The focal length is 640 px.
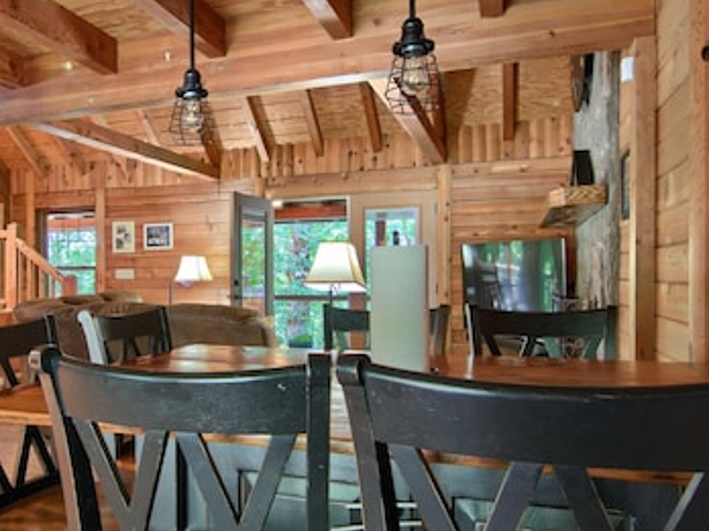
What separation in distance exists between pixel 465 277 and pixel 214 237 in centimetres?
301

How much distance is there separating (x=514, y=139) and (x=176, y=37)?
3909mm

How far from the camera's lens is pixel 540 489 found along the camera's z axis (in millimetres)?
1280

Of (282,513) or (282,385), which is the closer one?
(282,385)

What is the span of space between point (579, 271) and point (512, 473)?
4818mm

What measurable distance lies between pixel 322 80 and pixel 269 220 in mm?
3553

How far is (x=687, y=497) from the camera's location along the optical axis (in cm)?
75

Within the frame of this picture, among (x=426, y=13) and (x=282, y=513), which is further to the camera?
(x=426, y=13)

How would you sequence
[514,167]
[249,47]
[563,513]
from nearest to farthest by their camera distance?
[563,513]
[249,47]
[514,167]

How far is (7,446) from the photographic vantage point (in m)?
3.84

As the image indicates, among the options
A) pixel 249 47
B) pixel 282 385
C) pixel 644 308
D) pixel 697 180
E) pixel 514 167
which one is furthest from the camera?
pixel 514 167

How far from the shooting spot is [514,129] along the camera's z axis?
6.50 metres

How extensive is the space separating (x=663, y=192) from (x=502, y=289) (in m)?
3.13

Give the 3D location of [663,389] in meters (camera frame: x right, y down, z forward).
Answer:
(0.30, 0.12, 0.70)

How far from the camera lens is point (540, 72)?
19.4 ft

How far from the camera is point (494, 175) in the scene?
661 cm

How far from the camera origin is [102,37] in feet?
11.4

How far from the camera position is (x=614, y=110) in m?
3.55

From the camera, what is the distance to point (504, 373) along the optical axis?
1706mm

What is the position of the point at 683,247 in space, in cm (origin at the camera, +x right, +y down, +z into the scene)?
(107, -6, 238)

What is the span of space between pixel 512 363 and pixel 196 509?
0.97m

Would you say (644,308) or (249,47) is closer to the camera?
(644,308)

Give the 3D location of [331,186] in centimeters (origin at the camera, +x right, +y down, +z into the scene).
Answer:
(-29, -88, 714)
